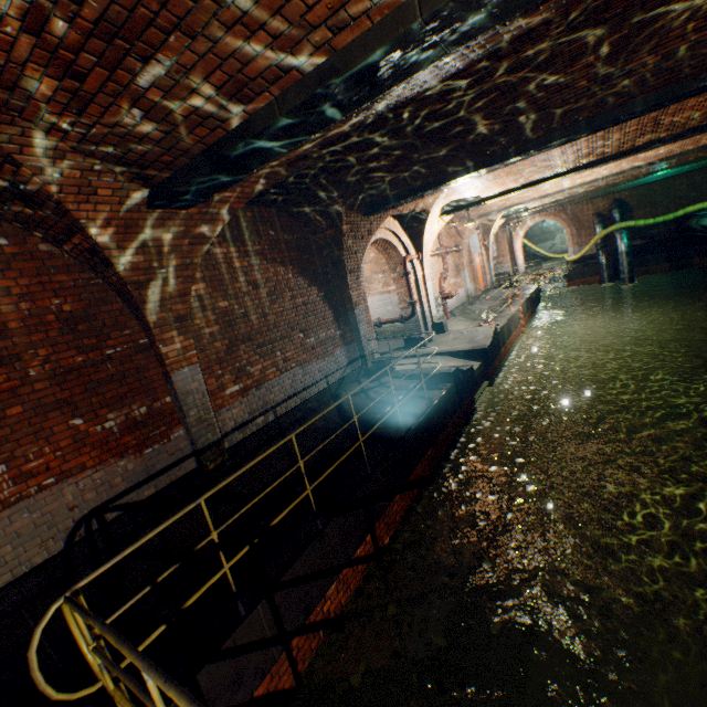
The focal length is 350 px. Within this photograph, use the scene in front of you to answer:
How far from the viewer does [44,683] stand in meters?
2.28

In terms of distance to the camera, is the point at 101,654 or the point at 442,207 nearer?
the point at 101,654

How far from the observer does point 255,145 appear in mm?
3281

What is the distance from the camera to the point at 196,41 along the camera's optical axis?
7.52ft

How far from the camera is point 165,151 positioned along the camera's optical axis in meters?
3.40

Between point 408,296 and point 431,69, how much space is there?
9025 mm

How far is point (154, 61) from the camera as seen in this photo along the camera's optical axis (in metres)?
2.40

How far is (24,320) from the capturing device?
405 centimetres

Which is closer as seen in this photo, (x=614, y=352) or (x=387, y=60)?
(x=387, y=60)

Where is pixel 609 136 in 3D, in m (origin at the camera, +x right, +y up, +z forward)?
(6.01, 5.10, 8.31)

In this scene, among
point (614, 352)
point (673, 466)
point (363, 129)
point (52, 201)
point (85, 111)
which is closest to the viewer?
point (85, 111)

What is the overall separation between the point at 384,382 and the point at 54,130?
747 cm

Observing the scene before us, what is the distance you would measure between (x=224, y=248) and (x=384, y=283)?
8.45 m

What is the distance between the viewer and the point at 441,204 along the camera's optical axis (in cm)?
1134

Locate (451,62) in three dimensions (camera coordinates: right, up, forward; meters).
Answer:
(0.93, 2.77, 3.37)

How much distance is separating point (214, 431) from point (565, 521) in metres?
9.95

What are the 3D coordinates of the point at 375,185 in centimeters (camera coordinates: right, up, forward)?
(43, 335, 702)

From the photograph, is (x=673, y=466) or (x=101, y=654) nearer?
(x=101, y=654)

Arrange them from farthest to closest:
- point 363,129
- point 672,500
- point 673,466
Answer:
point 673,466 > point 672,500 > point 363,129

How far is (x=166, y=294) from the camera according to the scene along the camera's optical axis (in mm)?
5023

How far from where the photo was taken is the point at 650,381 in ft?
57.8

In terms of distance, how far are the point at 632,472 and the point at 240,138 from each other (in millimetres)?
14338

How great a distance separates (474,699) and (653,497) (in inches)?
322
